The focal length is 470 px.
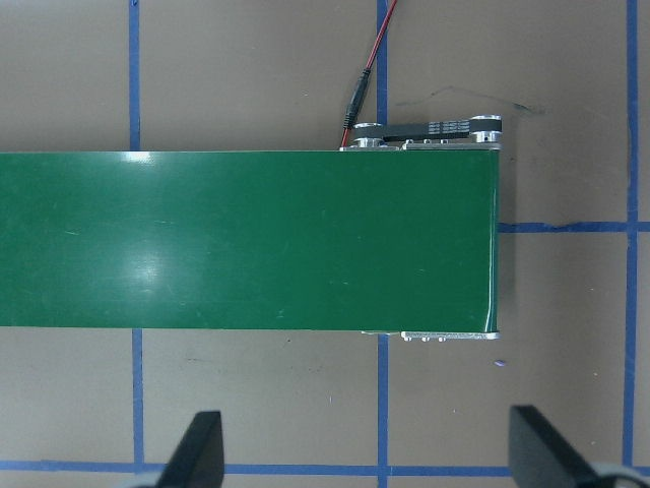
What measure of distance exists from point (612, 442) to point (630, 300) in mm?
140

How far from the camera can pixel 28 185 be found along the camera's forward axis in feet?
1.324

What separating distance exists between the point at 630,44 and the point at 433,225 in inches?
10.66

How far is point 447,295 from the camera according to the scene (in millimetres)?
390

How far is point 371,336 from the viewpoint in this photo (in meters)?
0.460

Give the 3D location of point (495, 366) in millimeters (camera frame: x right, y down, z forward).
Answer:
(162, 120, 457)

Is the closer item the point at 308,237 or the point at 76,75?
the point at 308,237

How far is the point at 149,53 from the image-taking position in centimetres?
46.0

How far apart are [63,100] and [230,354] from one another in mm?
301

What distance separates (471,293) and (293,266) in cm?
15.0

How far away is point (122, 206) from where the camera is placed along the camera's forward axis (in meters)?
0.402

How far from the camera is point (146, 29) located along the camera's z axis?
0.459 metres

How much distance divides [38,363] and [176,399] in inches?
5.72

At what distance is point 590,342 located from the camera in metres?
0.454

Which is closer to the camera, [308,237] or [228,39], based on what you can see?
[308,237]

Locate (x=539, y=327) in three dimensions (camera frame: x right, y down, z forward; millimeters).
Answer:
(204, 82, 455)

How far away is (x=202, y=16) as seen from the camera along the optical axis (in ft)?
1.499

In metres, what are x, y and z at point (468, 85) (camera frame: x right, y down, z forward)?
(0.134, -0.151, 0.450)

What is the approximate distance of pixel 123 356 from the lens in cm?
46.9

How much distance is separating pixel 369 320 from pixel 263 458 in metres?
0.193

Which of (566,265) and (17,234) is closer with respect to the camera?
(17,234)
